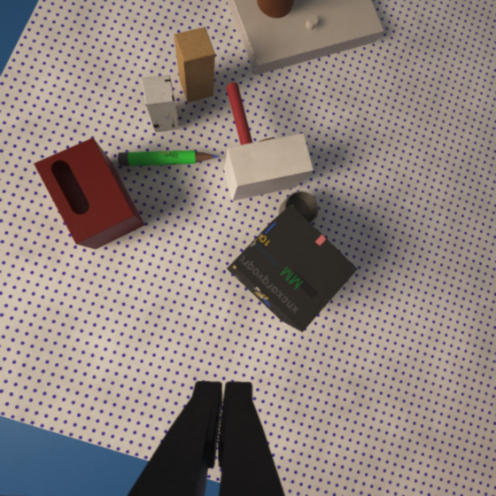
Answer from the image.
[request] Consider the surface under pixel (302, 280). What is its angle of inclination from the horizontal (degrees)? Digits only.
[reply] 0
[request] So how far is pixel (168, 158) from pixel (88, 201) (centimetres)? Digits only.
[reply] 9
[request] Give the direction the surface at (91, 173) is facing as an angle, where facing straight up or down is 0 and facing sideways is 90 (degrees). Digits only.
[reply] 0
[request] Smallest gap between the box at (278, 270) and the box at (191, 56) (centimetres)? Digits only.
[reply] 15
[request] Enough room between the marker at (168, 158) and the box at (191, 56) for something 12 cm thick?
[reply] No
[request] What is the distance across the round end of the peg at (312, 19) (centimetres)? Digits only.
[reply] 1
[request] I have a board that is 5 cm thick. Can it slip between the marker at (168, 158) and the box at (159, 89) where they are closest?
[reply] No
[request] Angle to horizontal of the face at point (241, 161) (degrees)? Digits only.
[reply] 0
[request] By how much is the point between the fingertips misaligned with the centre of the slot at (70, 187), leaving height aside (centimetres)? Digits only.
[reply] 17
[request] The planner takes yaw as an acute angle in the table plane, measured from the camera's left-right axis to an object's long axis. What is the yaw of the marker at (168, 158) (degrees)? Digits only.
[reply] 5
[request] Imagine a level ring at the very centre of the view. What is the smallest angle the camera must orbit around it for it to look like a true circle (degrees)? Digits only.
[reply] 9
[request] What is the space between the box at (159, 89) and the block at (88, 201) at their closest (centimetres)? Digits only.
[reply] 5
